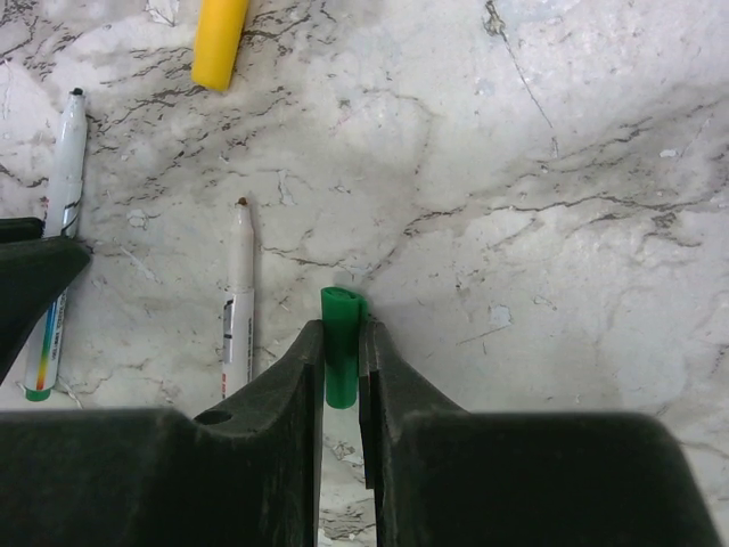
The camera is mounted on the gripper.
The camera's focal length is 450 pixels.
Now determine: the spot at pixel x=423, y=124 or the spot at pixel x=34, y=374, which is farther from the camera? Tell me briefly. It would be the spot at pixel x=34, y=374.
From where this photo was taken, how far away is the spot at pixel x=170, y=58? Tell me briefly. Roughly 14.0 cm.
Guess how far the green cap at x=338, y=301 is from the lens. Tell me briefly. It's about 14.2 cm away.
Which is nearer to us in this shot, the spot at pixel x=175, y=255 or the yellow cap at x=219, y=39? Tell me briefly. The closer one is the yellow cap at x=219, y=39.
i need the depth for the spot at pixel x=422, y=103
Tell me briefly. 12.8 cm, roughly.
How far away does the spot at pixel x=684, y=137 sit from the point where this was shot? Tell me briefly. The camera is 11.6 cm from the spot at pixel x=684, y=137.
